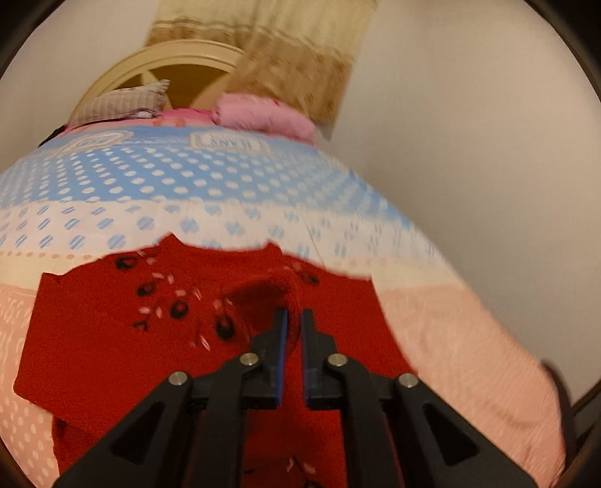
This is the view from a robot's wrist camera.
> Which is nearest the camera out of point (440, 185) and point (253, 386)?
Point (253, 386).
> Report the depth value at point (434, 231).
131.5 cm.
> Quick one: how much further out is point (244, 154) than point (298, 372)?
49.3 cm.
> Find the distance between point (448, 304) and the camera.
36.8 cm.
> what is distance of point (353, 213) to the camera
53.8 cm.
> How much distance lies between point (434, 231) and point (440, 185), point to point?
30.6 cm.
